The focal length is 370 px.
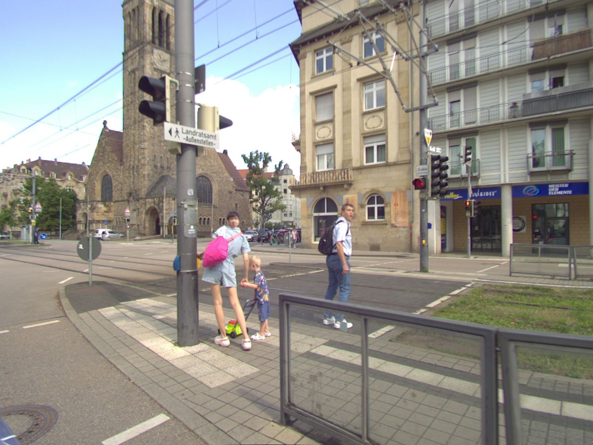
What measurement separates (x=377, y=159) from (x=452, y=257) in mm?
8142

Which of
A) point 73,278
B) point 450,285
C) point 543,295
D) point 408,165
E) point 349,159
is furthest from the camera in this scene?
point 349,159

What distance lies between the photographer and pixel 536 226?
938 inches

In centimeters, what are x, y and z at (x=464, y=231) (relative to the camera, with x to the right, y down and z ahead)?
(1121, 59, 2574)

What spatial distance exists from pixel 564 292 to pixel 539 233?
57.9 feet

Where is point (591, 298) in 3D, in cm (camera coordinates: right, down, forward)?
(568, 143, 757)

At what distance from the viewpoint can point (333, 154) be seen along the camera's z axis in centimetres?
2734

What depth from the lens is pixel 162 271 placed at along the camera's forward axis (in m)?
12.5

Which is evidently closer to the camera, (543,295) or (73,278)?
(543,295)

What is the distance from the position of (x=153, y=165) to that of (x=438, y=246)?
172 ft

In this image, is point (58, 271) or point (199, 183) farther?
point (199, 183)

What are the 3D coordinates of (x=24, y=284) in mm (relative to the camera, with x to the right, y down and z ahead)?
(-7217, 1606, 9347)

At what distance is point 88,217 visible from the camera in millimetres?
68648

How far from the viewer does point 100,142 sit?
69.4 metres

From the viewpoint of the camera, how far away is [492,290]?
8.68 meters

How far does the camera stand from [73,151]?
74.7 ft

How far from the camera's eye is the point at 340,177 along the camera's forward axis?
26.0 m

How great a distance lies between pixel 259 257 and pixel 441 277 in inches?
305

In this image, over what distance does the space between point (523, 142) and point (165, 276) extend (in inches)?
764

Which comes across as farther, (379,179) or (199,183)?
(199,183)

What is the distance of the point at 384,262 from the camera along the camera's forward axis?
16694mm

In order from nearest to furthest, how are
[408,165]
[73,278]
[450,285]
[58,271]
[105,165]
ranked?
1. [450,285]
2. [73,278]
3. [58,271]
4. [408,165]
5. [105,165]

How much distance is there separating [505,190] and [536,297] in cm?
1880
